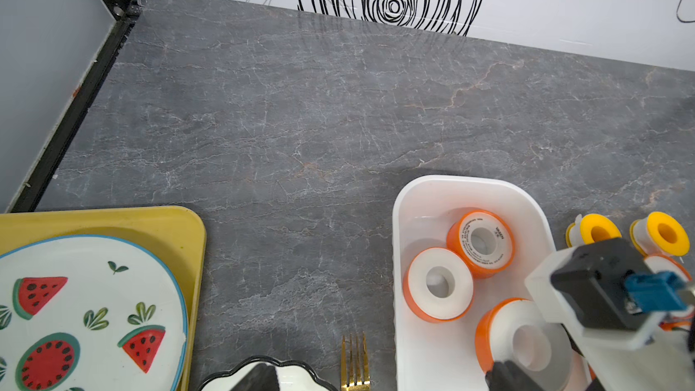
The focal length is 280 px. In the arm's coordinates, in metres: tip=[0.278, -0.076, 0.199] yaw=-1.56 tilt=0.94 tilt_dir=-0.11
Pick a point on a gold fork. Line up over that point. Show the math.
Gold fork: pixel (356, 374)
Going straight down, the gripper lands at: (350, 367)
Offset right in the picture ≈ 0.006 m
Offset up in the picture ≈ -0.006 m
Picture right, in the arm's axes = (cos(yaw), sin(yaw)) = (cos(-1.56), sin(-1.56)) = (0.011, -1.000)
Picture up, in the arm's axes = (-sin(yaw), cos(yaw)) = (1.000, 0.011)
Move = offset right × picture right + offset up × picture up = 0.006 × (0.011, -1.000) + (-0.006) × (1.000, 0.011) = (-0.006, -0.006) m
Goal = tip + move = (0.278, -0.076) + (-0.006, -0.006) = (0.272, -0.082) m
Length of the move = √((-0.006)² + (-0.006)²) = 0.008 m
Lined up before the move (within 0.02 m)? 0.008 < 0.02, so yes
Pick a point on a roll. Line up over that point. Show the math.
Roll: pixel (437, 282)
Going straight down, the gripper lands at: (350, 367)
Offset right in the picture ≈ 0.088 m
Offset up in the picture ≈ 0.075 m
Picture right, in the arm's axes = (cos(yaw), sin(yaw)) = (cos(-1.56), sin(-1.56)) = (0.011, -1.000)
Picture up, in the arm's axes = (-sin(yaw), cos(yaw)) = (1.000, 0.011)
Move = offset right × picture right + offset up × picture up = 0.088 × (0.011, -1.000) + 0.075 × (1.000, 0.011) = (0.076, -0.087) m
Goal = tip + move = (0.278, -0.076) + (0.076, -0.087) = (0.354, -0.163) m
Length of the move = √(0.076² + (-0.087)²) = 0.116 m
Lined up before the move (within 0.02 m)? 0.116 ≥ 0.02, so no
